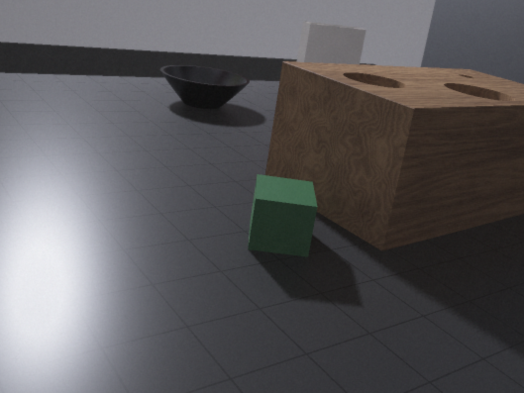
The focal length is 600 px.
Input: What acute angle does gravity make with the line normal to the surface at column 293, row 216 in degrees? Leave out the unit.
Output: 90
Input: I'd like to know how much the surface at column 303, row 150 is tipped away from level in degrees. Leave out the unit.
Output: 90
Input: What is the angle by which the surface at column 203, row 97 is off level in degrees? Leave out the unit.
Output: 48
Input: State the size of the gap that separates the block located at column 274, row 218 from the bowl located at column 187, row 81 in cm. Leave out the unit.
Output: 21.2
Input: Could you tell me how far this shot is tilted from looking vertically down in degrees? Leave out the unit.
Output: 68
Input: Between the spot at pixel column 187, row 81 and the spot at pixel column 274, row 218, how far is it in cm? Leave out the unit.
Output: 25.5
